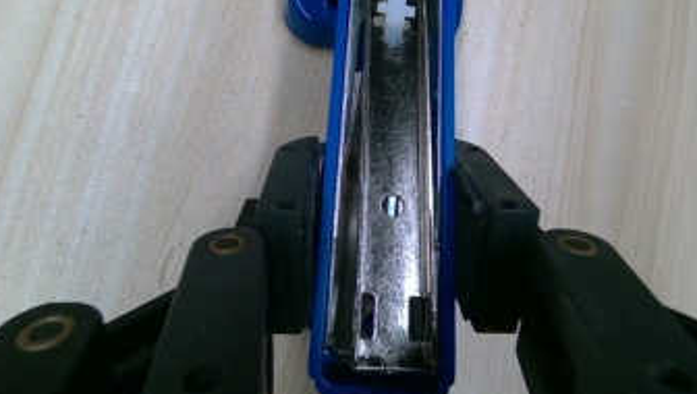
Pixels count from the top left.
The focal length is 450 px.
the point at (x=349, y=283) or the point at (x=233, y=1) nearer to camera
The point at (x=349, y=283).
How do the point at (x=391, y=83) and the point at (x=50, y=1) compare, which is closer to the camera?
The point at (x=391, y=83).
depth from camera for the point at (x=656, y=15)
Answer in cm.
14.4 cm.
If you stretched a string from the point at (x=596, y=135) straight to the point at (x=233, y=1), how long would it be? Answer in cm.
11.4 cm.
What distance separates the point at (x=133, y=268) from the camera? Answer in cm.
11.2 cm.
